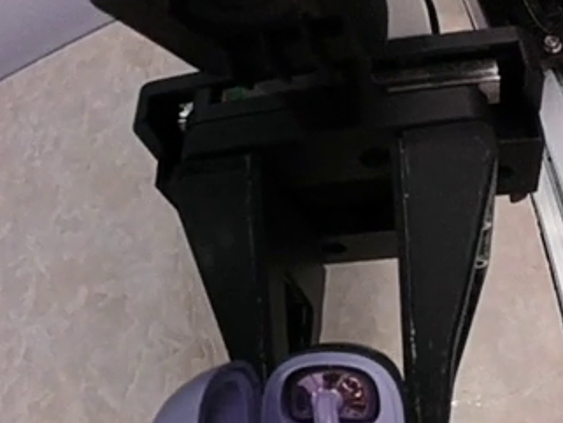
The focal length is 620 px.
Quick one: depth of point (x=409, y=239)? 12.2cm
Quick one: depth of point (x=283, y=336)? 13.4cm
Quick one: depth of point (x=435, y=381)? 11.6cm
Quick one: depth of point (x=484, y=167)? 12.2cm
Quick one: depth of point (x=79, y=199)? 50.8cm
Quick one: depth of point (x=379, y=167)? 14.2cm
